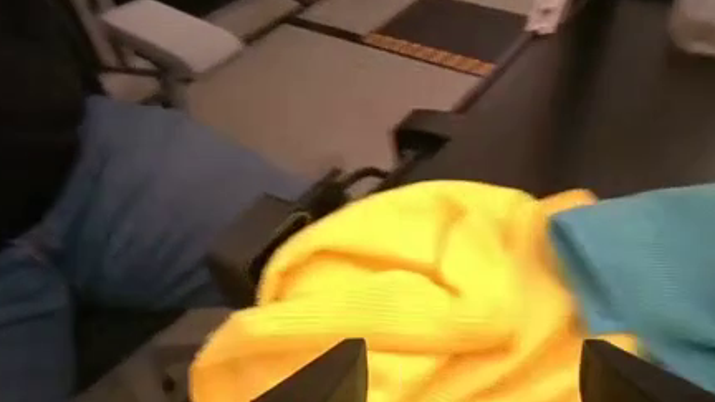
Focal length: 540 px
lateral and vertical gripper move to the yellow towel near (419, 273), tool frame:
left: 16 millimetres, then down: 27 millimetres
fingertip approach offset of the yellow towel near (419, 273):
119 millimetres
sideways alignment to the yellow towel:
left: 16 millimetres
